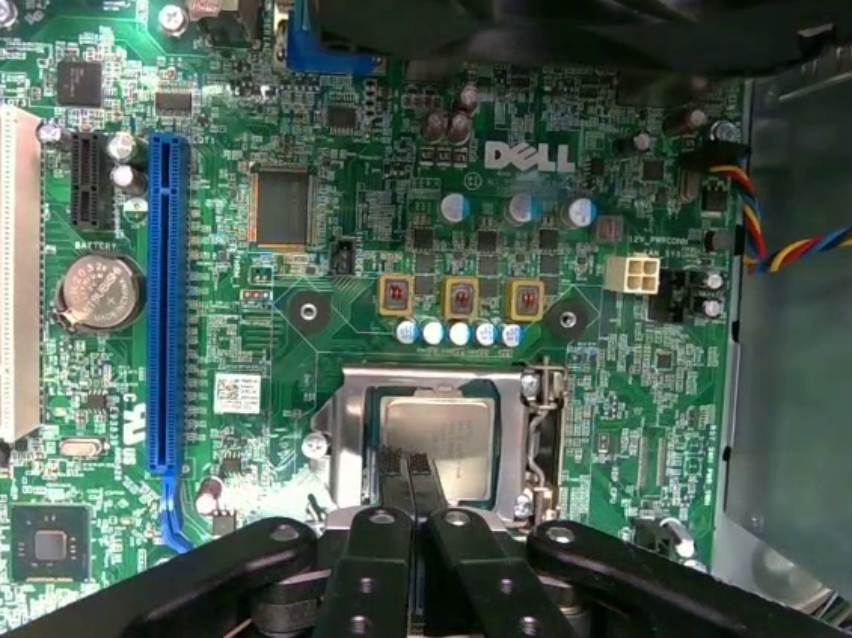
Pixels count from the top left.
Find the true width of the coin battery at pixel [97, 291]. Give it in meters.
roughly 0.023 meters
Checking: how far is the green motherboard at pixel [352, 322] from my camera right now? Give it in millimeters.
Roughly 171 millimeters from the viewpoint.
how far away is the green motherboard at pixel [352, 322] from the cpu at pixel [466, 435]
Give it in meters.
That's roughly 0.046 meters.
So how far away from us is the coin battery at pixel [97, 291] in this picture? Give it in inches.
About 6.3 inches.
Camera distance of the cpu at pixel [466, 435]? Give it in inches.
6.7 inches, roughly.
